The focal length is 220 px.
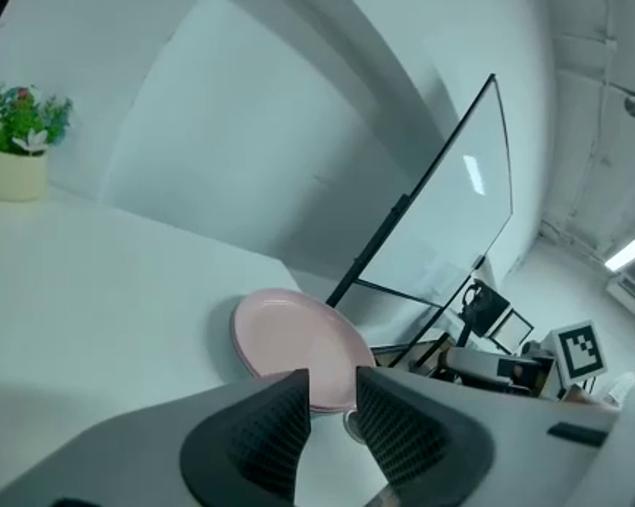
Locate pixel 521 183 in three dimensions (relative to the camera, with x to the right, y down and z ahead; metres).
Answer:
(1.841, -0.659, 1.514)

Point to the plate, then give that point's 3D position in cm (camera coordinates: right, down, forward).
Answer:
[296,348], at (-3.6, 16.3, 36.1)

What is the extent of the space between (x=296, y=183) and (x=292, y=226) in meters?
0.171

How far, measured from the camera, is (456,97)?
0.690 meters

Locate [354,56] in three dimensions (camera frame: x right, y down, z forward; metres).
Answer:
(0.114, -0.669, 0.601)

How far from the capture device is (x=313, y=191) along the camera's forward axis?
829 mm

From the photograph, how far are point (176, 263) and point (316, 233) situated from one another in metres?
0.629

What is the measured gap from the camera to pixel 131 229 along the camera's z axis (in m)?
0.372

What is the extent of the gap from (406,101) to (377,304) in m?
1.267

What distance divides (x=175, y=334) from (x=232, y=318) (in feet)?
0.267

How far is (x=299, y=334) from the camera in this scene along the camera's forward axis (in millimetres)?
384

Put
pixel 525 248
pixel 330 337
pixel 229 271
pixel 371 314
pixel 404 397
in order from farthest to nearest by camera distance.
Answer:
1. pixel 525 248
2. pixel 371 314
3. pixel 229 271
4. pixel 330 337
5. pixel 404 397

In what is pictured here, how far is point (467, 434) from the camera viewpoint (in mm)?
44

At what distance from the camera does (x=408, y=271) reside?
2.938ft

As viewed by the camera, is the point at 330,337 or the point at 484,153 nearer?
the point at 330,337

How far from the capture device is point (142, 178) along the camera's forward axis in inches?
20.71

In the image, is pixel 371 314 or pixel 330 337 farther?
pixel 371 314

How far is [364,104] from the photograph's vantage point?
0.721 m
